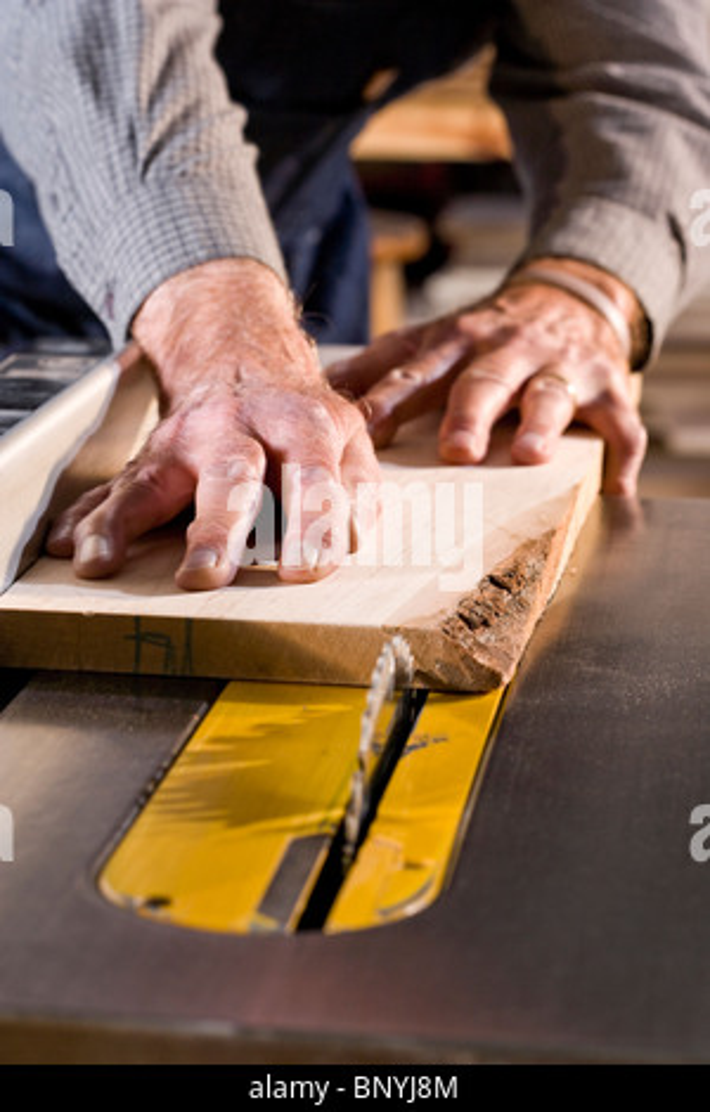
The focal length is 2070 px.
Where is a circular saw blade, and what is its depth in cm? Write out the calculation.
Pixel: (375, 734)
Edge pixels: (346, 860), (398, 637)
Span in pixels = √((398 - 346)² + (860 - 637)²) = 229 px
Physical span ≈ 10.0 cm
Distance from the camera = focal length · physical span / span in pixels = 2070 · 10.0 / 229 = 90.4 cm
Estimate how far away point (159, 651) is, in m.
0.966
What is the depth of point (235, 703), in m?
0.944
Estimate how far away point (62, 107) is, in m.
1.223
